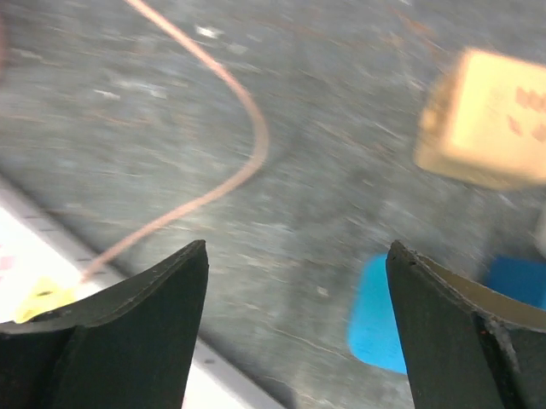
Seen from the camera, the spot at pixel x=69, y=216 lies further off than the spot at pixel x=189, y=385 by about four centimetres.
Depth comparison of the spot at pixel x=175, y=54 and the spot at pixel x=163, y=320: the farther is the spot at pixel x=175, y=54.
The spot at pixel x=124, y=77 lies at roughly twenty-five centimetres from the camera.
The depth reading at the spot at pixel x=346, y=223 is twenty-three centimetres.
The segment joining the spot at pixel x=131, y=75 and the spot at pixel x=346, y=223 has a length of seventeen centimetres.
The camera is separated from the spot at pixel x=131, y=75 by twenty-five centimetres.
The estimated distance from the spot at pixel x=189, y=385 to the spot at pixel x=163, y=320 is twelve centimetres.
